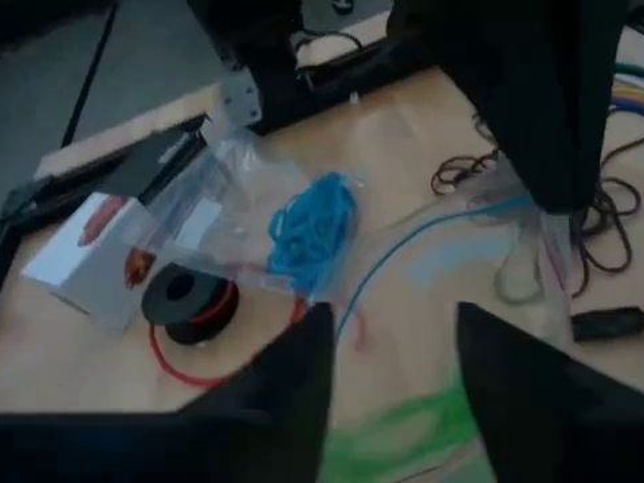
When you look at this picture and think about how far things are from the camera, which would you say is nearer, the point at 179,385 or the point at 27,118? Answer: The point at 179,385
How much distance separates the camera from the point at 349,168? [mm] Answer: 426 millimeters
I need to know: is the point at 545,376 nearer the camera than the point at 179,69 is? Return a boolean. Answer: True
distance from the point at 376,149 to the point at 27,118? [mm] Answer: 3236 millimeters
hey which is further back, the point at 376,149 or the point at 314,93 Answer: The point at 314,93
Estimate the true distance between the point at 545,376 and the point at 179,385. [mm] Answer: 316 millimeters
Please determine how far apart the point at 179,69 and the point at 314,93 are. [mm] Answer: 2447 millimeters
